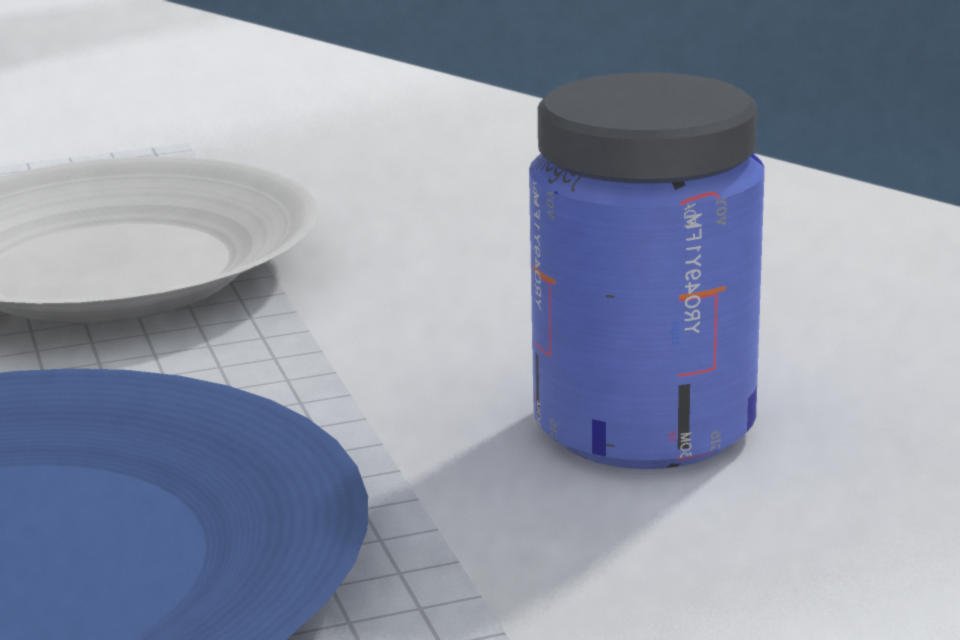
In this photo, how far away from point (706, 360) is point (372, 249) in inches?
8.60

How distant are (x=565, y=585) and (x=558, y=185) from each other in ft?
0.36

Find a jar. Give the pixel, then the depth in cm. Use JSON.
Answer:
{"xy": [646, 267], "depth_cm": 49.8}

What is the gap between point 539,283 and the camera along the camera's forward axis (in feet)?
1.72

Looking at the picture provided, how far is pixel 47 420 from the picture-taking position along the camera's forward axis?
545mm

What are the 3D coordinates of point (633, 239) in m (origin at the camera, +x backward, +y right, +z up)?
(-0.495, 0.042, 0.022)

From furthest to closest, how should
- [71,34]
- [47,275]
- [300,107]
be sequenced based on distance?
[71,34]
[300,107]
[47,275]

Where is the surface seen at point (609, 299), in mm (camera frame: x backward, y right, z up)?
(-504, 36, 6)

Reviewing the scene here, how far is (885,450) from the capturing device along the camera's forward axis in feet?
1.76

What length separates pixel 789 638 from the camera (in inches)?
17.54

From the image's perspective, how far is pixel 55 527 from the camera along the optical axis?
0.50 meters

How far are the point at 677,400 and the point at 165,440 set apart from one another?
148 millimetres

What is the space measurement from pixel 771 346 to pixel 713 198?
0.405ft

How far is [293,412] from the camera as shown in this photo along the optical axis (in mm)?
534

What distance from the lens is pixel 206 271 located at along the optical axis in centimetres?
67.1

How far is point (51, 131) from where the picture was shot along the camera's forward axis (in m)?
0.86

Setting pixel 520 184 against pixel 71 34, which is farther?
pixel 71 34

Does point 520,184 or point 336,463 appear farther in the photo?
point 520,184
